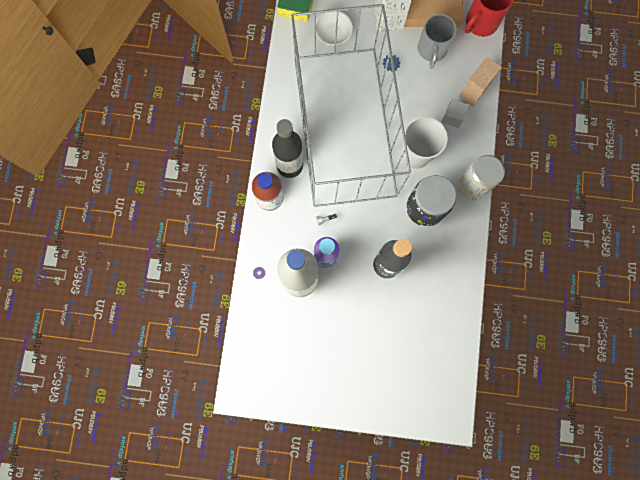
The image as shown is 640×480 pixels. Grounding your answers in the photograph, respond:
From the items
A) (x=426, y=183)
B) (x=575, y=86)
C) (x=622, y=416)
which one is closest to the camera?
(x=426, y=183)

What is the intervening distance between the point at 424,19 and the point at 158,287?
4.339 ft

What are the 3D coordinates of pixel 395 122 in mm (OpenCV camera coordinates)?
(170, -265, 1303)

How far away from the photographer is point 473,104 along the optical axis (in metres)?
1.300

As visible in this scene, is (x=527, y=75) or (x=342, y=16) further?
(x=527, y=75)

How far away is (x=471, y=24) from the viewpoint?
1.268 m

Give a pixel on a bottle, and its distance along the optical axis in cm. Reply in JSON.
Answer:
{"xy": [298, 272], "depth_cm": 98.8}

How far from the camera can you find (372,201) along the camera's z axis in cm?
127.0

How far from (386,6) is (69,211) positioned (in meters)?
1.458

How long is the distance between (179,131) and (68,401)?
1054 millimetres

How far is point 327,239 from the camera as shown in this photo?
1.125 m

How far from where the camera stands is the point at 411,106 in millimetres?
1310

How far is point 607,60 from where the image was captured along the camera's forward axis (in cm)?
227.3

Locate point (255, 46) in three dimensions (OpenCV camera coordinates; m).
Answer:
(-0.253, -0.760, 2.270)

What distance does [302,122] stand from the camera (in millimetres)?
1297

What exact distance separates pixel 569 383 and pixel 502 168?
1.222m

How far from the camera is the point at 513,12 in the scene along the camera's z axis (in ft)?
7.566
